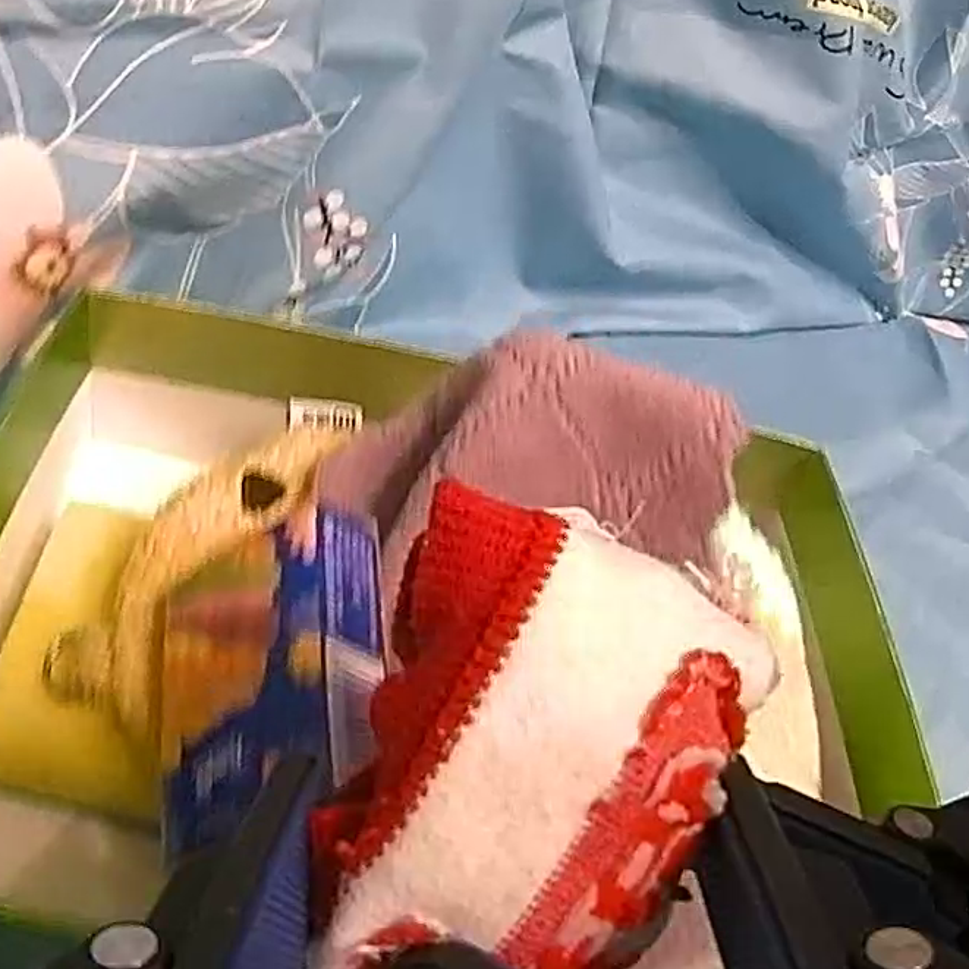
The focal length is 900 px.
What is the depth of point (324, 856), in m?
0.101
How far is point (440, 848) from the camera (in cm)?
9.4
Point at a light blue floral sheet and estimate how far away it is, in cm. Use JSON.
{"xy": [207, 10], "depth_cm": 23.6}
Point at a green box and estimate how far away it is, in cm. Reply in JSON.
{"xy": [207, 381], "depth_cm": 29.2}
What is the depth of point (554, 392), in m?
0.216
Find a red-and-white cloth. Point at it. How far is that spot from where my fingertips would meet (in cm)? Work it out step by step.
Where the fingertips would meet: at (522, 783), depth ≈ 13.1 cm
Red-and-white cloth: at (565, 705), depth ≈ 9.8 cm
Ahead = object depth - fingertip depth = 9.8 - 13.1 = -3.3 cm
Right of the fingertips ≈ 0.5 cm
Down from the fingertips ≈ -1.8 cm
Straight-line distance = √(ahead² + right² + down²) = √((-3.3)² + 0.5² + (-1.8)²) = 3.8 cm
